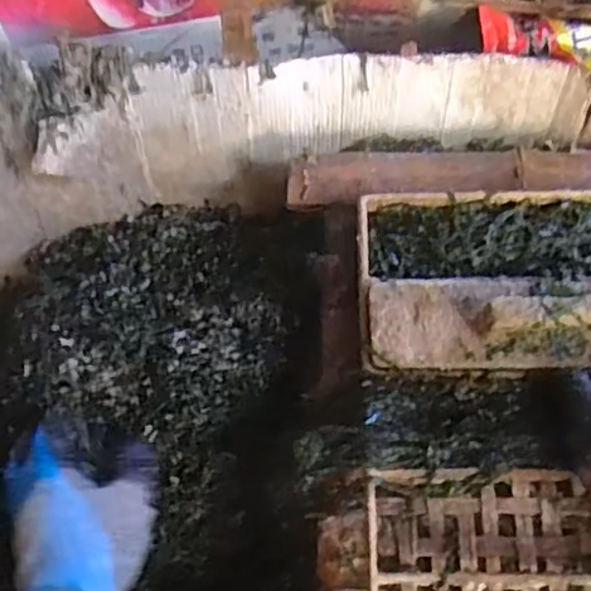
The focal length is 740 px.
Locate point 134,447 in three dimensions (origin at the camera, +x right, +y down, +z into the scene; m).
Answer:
(-0.110, 0.105, 0.501)

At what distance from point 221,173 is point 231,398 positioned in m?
0.185

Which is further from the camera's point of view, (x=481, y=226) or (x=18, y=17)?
(x=18, y=17)

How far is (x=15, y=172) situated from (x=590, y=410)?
1.535 ft

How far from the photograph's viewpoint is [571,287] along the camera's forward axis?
1.481 feet

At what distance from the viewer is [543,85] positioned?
0.523 meters

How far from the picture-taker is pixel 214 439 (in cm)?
51.3

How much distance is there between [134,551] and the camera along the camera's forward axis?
0.434 m

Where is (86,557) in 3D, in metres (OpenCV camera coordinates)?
(-0.120, 0.151, 0.416)

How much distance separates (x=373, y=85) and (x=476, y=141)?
9.7 cm

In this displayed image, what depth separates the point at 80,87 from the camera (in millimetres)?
539

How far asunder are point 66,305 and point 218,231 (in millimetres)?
134

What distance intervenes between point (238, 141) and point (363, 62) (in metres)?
0.110

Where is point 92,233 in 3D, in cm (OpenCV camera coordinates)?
(-16.9, -5.0, 62.9)

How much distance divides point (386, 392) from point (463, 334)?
58mm

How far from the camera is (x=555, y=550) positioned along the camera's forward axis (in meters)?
0.431

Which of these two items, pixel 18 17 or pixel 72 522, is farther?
pixel 18 17

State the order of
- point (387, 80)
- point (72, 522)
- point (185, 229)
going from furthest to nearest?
point (185, 229) → point (387, 80) → point (72, 522)

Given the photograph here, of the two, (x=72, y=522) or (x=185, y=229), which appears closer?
(x=72, y=522)

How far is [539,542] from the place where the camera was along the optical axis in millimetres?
433

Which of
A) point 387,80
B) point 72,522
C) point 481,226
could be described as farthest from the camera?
point 387,80

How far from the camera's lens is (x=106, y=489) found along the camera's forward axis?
45.7cm

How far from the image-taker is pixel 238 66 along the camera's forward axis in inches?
20.22
